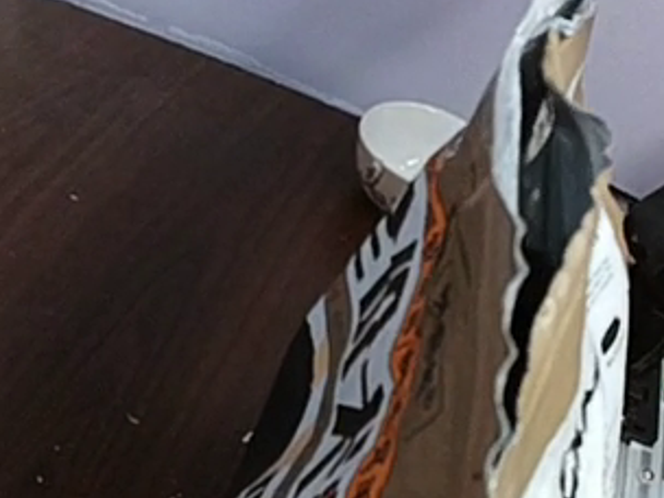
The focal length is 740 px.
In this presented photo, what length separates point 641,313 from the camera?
0.493 metres

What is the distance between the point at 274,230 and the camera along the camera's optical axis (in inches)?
21.85

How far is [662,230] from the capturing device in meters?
0.458

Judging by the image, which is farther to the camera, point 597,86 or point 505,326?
point 597,86

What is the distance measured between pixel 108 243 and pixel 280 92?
25.9 cm

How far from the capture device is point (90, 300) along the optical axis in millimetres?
468

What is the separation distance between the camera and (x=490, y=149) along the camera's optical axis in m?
0.136

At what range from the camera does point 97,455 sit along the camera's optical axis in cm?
39.0

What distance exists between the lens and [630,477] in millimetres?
460

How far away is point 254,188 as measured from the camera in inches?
23.00

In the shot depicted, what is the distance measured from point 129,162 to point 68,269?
12.3 centimetres

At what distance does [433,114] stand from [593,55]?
0.550 feet

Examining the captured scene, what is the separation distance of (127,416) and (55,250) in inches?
5.65

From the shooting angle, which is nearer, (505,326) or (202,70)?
(505,326)

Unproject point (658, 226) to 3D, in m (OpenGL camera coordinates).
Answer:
(0.218, 0.018, -0.461)

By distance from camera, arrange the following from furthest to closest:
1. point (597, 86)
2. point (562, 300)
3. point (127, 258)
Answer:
1. point (597, 86)
2. point (127, 258)
3. point (562, 300)

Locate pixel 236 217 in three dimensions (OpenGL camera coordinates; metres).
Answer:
(-0.072, 0.024, -0.557)

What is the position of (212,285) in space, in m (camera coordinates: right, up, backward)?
(-0.082, -0.024, -0.503)

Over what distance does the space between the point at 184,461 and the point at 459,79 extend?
0.465m

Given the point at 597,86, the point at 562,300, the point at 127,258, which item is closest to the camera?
the point at 562,300

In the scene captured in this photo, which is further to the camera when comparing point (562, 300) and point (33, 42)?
point (33, 42)

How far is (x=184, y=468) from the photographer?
398mm

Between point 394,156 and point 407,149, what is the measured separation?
0.054ft
